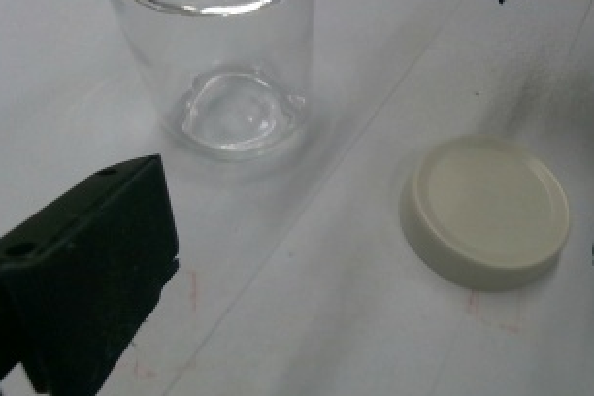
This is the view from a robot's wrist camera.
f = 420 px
Looking at a see-through print of this image from behind, is the jar to the right or left of the lid?

right

Where should a highlight box go to cover the lid, right or left?

right

